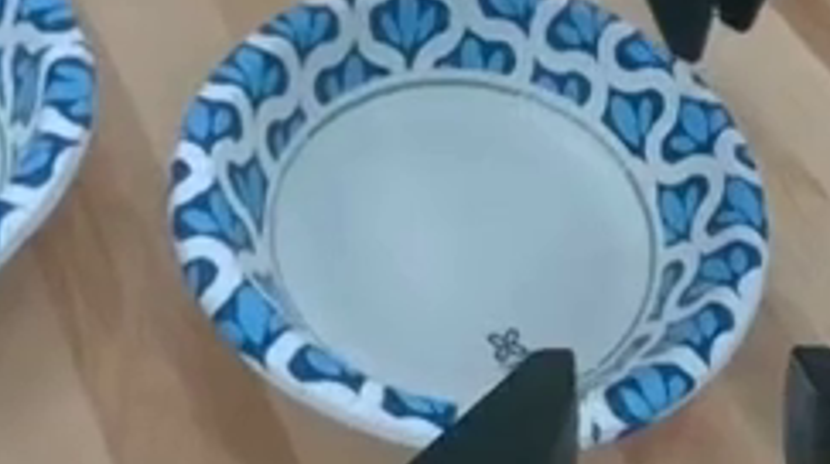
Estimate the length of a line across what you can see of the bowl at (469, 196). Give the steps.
Actual size: about 17.8 cm
Edges: (172, 209), (763, 209)
Size in the image = 763 - 172 = 591 px
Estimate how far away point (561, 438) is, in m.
0.085
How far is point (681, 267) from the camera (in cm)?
36.0
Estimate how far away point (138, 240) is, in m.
0.352
